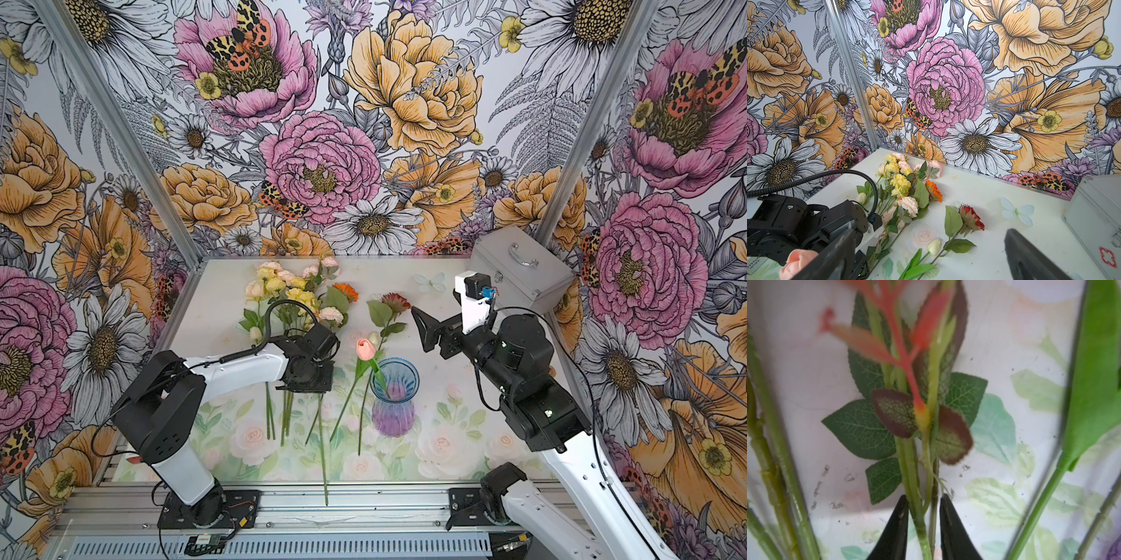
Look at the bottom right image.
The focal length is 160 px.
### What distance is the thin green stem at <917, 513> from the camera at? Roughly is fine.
roughly 9 centimetres

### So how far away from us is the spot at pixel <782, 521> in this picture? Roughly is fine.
roughly 9 centimetres

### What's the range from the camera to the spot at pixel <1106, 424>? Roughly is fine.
roughly 9 centimetres

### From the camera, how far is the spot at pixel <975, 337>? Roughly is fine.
roughly 8 centimetres

